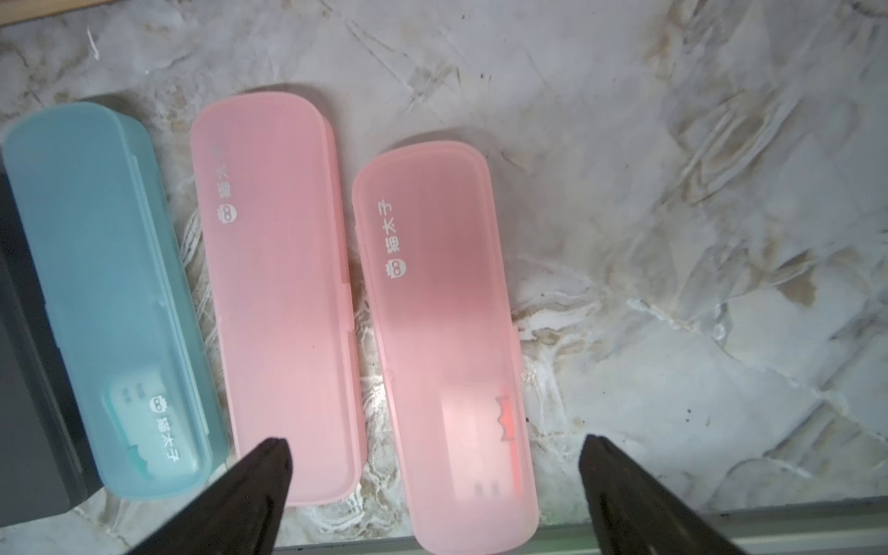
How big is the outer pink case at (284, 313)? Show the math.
Real size ≈ 22.1 cm
Opposite edges: (256, 93), (309, 504)
Apparent size = √((309 - 256)² + (504 - 93)²) = 414 px
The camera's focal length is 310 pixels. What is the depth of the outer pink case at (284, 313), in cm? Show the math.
Distance from the camera = focal length · real size / apparent size = 310 · 22.1 / 414 = 16.5 cm
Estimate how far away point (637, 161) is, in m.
0.170
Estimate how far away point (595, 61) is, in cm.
16.6
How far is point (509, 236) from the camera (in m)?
0.179
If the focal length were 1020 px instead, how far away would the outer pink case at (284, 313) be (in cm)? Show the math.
Distance from the camera = focal length · real size / apparent size = 1020 · 22.1 / 414 = 54.4 cm
